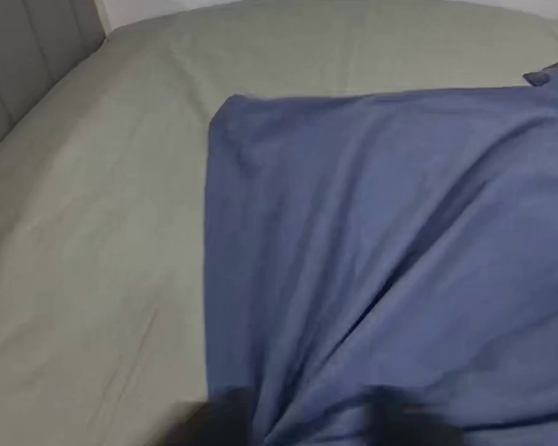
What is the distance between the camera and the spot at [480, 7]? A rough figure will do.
around 742mm
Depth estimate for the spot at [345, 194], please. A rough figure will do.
around 263mm
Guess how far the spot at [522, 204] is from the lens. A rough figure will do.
around 237mm
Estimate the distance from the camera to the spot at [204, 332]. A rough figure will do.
around 222mm
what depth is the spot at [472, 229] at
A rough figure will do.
around 224mm
